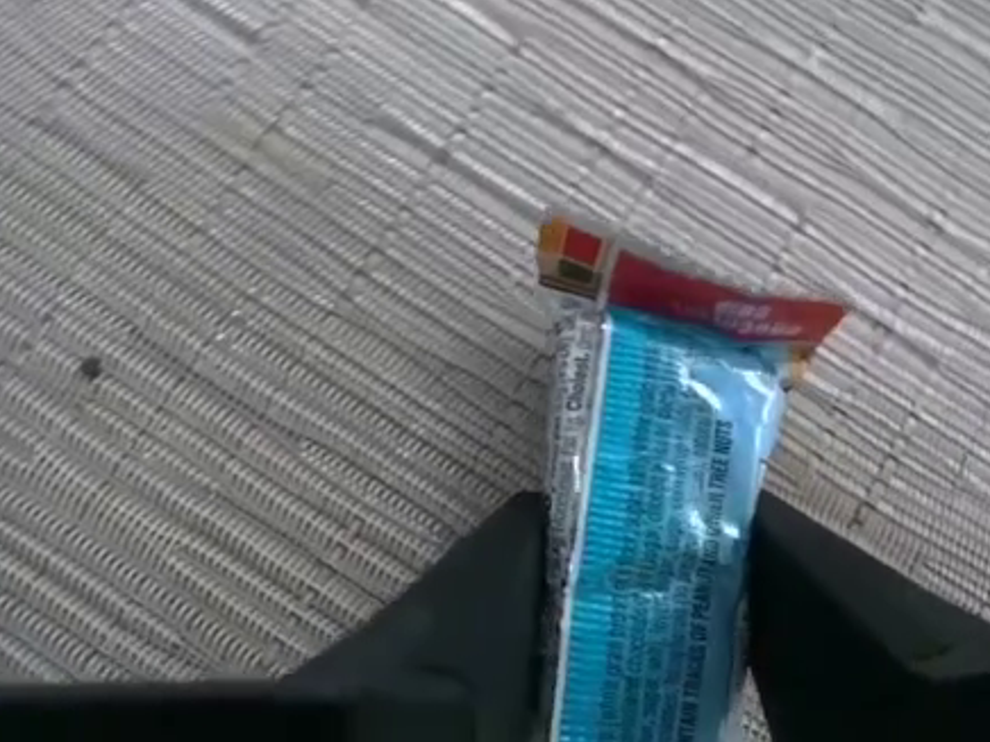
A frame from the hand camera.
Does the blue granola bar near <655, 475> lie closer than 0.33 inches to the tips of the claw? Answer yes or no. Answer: no
